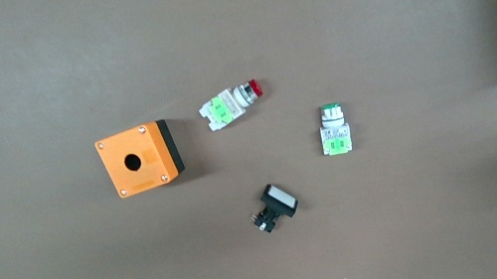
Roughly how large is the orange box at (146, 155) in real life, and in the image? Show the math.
Physical span ≈ 8.7 cm
Opposite edges: (108, 171), (174, 145)
Span in the image = √((174 - 108)² + (171 - 145)²) = 71 px
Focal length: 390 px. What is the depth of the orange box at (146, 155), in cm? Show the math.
Distance = focal length × physical span / span in the image = 390 × 8.7 / 71 = 47.8 cm
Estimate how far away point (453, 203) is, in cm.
54.5
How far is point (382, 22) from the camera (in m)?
0.484
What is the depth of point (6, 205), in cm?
56.7
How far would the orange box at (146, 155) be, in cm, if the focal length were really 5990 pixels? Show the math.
Distance = focal length × physical span / span in the image = 5990 × 8.7 / 71 = 734.0 cm
